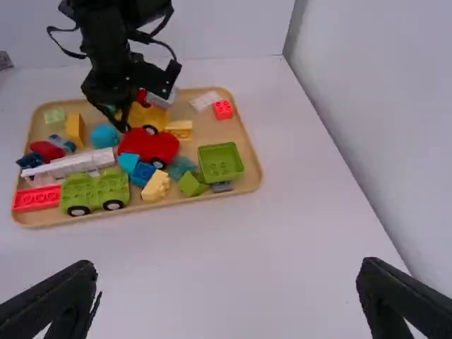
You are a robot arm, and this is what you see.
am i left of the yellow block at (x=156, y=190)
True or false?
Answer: false
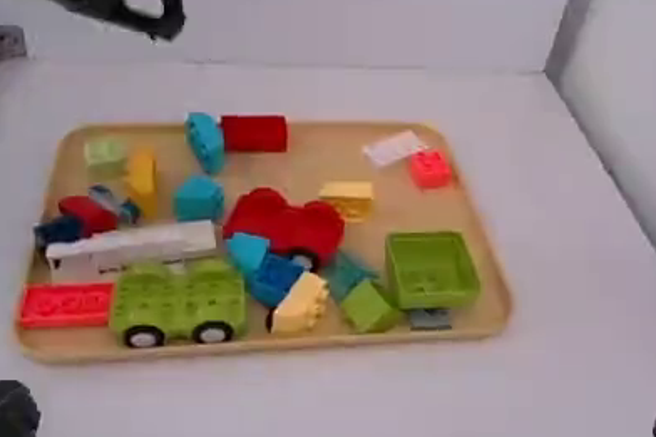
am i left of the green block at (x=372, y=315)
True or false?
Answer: true
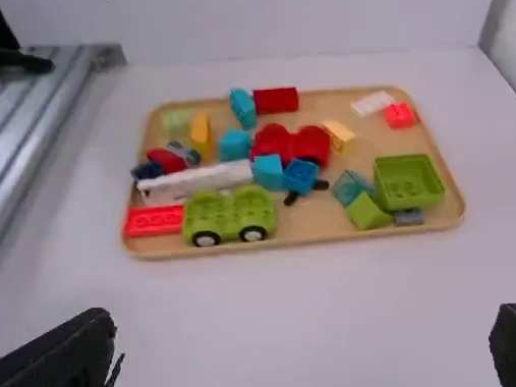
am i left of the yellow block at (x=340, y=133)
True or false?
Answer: true
